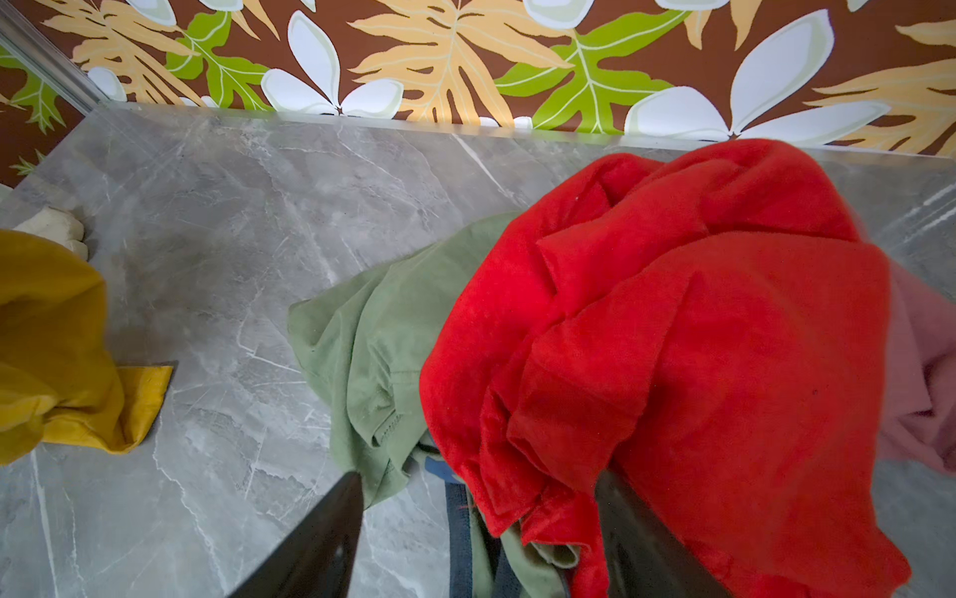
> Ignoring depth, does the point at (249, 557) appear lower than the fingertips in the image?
yes
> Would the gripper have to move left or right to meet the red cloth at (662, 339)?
right
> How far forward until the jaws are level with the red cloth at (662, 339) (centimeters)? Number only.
3.2
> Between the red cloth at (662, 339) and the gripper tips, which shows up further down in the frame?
the gripper tips
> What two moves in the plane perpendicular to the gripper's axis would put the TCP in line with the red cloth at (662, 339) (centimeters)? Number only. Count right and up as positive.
(6.3, 2.5)
